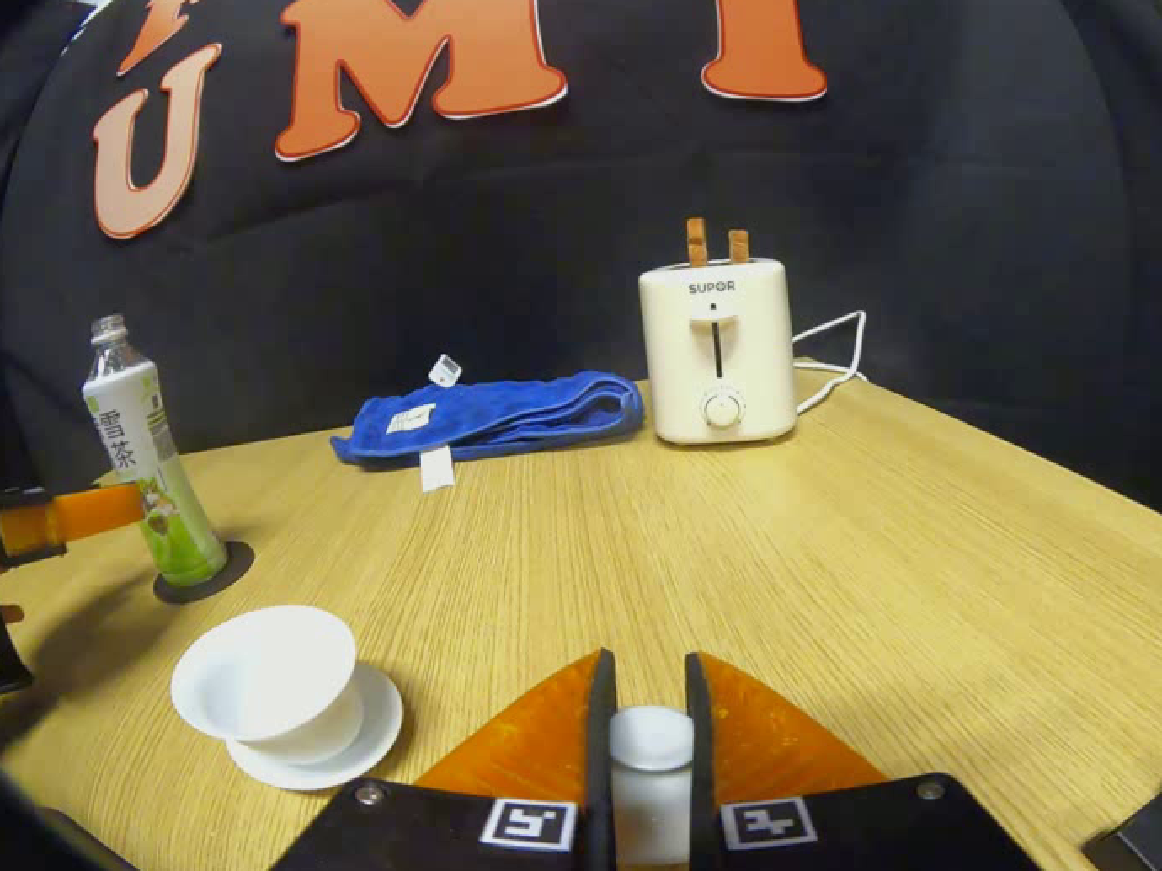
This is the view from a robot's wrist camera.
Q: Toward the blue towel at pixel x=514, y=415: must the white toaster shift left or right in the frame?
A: left
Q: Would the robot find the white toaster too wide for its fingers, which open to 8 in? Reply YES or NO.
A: NO
